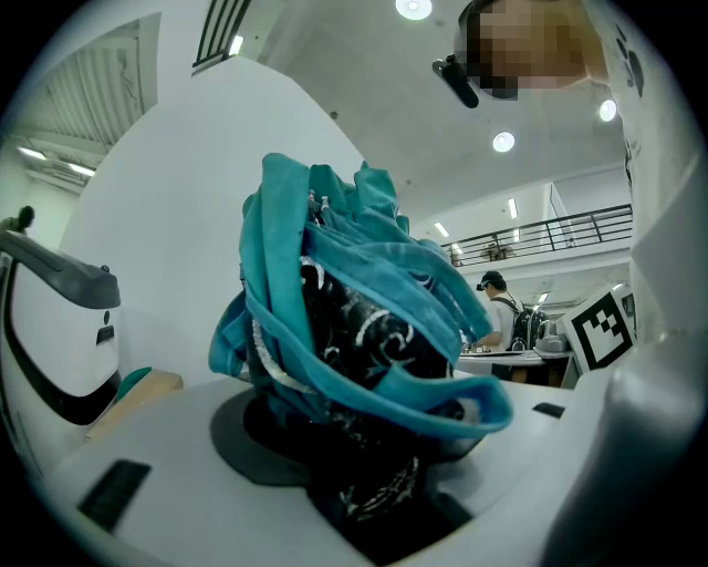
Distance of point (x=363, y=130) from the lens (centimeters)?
274.9 cm

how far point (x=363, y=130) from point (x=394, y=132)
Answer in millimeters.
641 mm

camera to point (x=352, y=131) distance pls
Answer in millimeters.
2803 mm

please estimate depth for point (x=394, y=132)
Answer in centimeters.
270.7 cm

